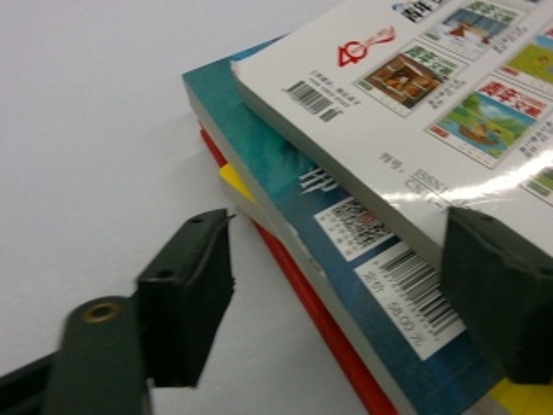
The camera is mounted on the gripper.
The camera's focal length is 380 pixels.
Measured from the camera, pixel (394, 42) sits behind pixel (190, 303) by 81 millimetres.
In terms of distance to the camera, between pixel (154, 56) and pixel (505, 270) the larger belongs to pixel (154, 56).
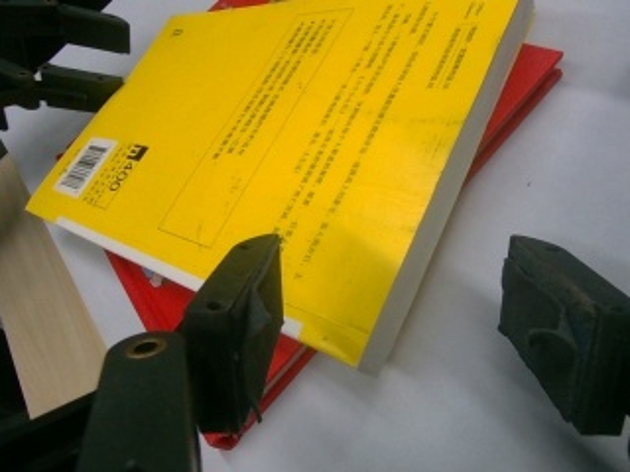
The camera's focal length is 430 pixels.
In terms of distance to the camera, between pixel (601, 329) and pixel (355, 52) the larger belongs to pixel (355, 52).
